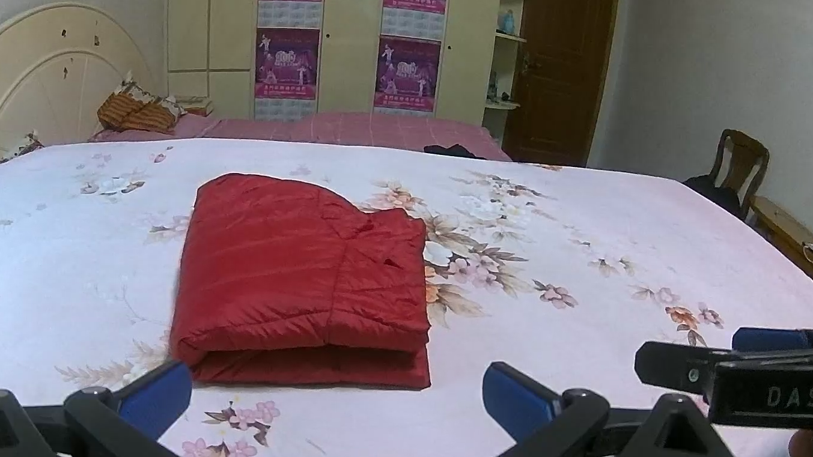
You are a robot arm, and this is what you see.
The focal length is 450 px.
Prompt: is the garment at column 297, row 286 thinner than 100 mm across
A. Yes B. No
Response: B.

Prompt: From where the camera stands, is the white floral sheet at column 37, row 283 or the cream headboard at column 41, row 74 closer?
A. the white floral sheet B. the cream headboard
Response: A.

